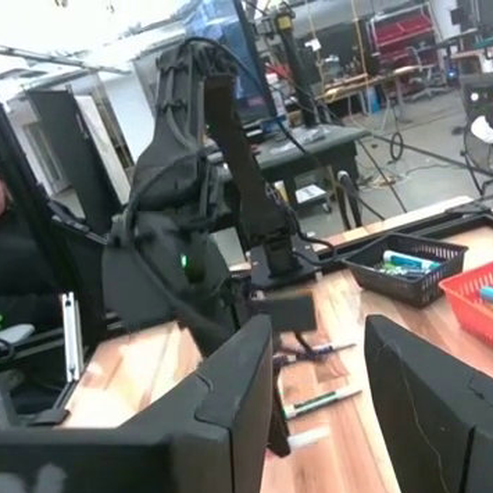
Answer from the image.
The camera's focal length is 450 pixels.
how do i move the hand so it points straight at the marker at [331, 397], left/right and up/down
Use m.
0.050 metres to the right, 0.267 metres down.

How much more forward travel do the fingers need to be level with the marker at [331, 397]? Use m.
0.311 metres.

